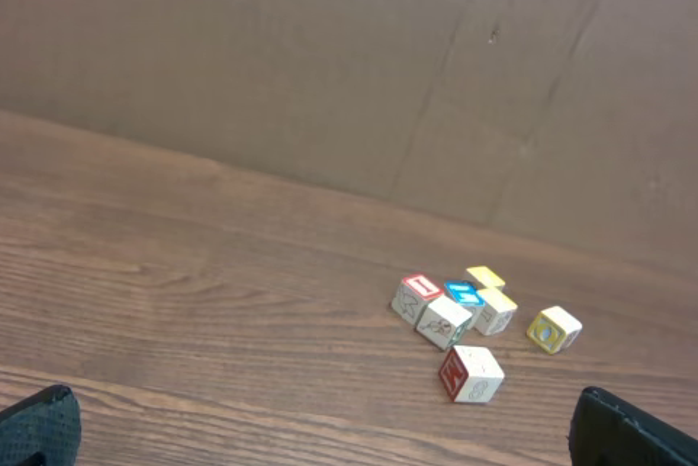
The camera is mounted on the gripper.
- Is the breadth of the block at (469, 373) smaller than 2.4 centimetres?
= No.
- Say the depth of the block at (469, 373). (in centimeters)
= 33.4
